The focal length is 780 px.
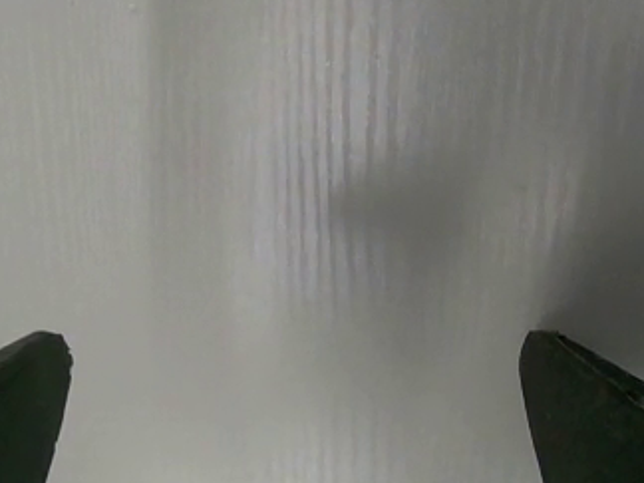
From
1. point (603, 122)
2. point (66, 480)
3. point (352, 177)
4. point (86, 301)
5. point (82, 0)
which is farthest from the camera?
point (66, 480)

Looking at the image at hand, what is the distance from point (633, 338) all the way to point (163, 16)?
117 mm

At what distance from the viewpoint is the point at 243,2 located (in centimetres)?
16.0

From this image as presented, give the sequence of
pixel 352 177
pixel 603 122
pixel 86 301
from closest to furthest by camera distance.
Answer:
1. pixel 603 122
2. pixel 352 177
3. pixel 86 301

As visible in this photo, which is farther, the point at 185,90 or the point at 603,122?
the point at 185,90

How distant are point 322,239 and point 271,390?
0.044 m

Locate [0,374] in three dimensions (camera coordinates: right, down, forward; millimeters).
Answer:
(-49, 20, 117)

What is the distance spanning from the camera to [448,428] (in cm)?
16.5

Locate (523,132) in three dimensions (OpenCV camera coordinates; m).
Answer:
(0.035, -0.019, 0.137)

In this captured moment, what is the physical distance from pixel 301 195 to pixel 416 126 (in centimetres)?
3.2

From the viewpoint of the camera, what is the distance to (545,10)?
12.9 cm

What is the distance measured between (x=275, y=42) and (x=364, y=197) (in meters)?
0.037

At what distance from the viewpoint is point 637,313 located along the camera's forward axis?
5.38 inches

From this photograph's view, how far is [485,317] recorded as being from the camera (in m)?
0.153

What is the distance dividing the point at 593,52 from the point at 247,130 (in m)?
0.074

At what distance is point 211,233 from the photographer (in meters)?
0.184

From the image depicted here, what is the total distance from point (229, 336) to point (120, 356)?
43 mm

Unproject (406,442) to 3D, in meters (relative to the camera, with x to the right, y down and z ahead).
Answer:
(0.019, 0.044, 0.172)

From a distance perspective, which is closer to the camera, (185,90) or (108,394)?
(185,90)

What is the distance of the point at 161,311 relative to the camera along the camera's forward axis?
7.96 inches

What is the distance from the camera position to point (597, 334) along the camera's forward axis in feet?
0.464

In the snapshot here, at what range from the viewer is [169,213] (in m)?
0.189
